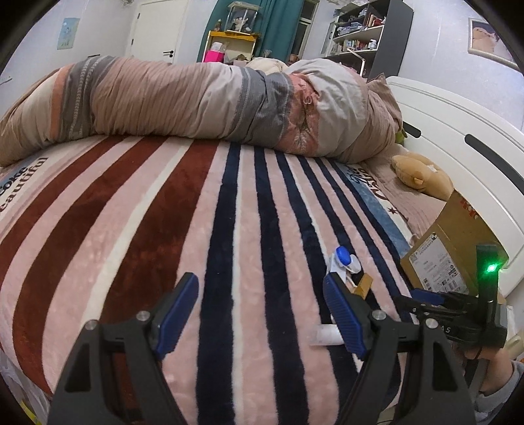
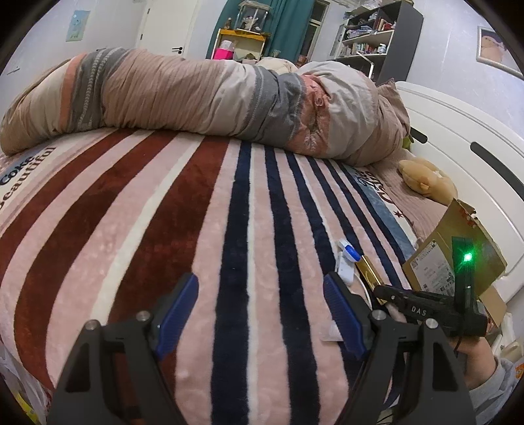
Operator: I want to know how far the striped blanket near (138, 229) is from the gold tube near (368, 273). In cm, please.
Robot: 33.5
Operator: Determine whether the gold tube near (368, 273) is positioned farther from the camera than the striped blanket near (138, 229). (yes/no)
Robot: Yes.
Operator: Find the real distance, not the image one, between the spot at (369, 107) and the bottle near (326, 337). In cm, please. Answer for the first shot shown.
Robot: 64.1
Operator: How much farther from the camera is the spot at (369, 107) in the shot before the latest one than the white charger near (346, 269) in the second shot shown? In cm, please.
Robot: 23.5
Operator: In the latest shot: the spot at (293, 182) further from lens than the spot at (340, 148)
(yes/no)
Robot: No.
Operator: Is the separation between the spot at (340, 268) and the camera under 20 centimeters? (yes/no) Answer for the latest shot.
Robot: No.
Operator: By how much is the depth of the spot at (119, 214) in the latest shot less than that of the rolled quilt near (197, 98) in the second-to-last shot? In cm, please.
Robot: 19.1
